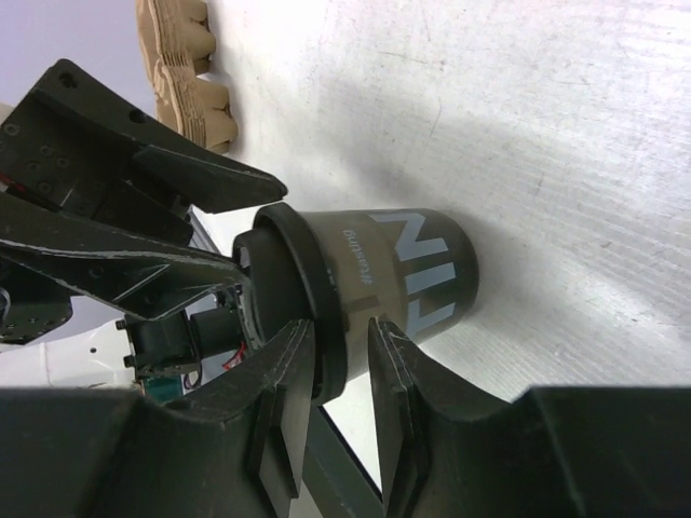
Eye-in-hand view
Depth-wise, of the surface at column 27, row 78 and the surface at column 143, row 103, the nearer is the surface at column 27, row 78.
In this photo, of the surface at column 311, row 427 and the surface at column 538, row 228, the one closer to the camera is the surface at column 538, row 228.
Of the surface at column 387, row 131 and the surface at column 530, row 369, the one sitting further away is the surface at column 387, row 131.
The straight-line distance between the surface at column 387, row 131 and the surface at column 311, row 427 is 0.33 m.
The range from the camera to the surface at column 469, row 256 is 0.21 m.
